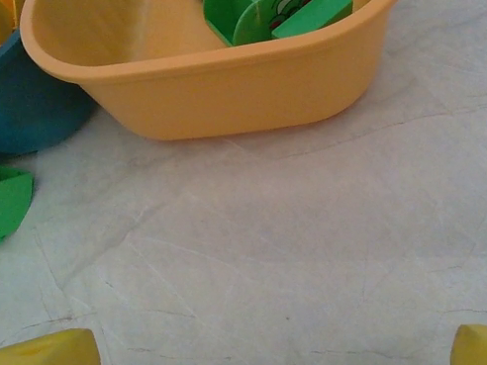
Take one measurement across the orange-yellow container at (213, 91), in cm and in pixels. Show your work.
Physical size ~ 14.2 cm
Edges: (28, 50), (381, 50)
Size in the image = 381 - 28 = 353 px
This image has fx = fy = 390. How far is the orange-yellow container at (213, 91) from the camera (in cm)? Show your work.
Depth = focal length * physical size / size in the image = 390 * 14.2 / 353 = 15.7 cm
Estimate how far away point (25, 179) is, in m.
0.206
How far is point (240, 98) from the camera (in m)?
0.159
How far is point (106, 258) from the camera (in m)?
0.188
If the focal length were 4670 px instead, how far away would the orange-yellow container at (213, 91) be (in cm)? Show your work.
Depth = focal length * physical size / size in the image = 4670 * 14.2 / 353 = 187.9 cm
